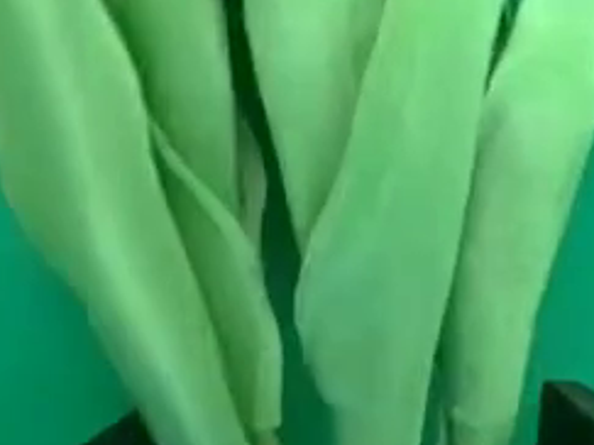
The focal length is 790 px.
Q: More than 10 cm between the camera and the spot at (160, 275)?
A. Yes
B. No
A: B.
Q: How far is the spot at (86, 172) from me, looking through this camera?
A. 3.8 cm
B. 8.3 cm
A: B.
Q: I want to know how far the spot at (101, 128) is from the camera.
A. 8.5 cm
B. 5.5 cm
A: A.
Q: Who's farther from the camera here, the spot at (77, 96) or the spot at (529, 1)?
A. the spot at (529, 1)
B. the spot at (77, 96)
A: A.
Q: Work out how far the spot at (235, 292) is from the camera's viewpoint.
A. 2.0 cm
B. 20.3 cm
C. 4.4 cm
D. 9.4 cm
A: D.
